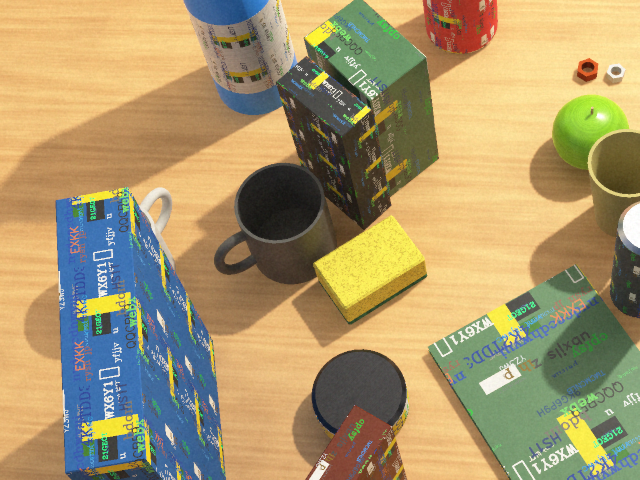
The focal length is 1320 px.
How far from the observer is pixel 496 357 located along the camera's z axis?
119.1 centimetres

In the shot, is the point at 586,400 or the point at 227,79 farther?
the point at 227,79

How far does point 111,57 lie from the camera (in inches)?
55.81

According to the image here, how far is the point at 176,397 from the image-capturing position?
1026mm

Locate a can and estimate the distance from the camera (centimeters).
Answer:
(361, 388), 116.9 centimeters

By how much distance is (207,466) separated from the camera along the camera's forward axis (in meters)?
1.105

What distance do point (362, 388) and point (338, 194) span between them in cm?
19.8

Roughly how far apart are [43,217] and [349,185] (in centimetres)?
33.3

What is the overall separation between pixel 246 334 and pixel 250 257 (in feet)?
0.239

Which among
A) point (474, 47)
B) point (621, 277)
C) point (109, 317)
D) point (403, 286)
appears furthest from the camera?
point (474, 47)

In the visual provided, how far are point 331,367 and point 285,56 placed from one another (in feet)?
1.063

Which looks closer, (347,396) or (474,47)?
(347,396)

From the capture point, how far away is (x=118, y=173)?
53.13 inches

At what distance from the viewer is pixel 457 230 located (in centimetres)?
126.6

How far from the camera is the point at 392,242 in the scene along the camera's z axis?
4.022 ft

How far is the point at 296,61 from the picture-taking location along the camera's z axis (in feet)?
4.444

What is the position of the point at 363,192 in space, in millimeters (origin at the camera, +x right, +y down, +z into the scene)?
(40, -44, 1224)

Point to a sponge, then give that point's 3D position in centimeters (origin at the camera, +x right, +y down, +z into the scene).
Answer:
[370,269], at (4.6, 2.7, 121.6)

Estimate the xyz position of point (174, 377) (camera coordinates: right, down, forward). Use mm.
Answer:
(-113, 107, 1033)
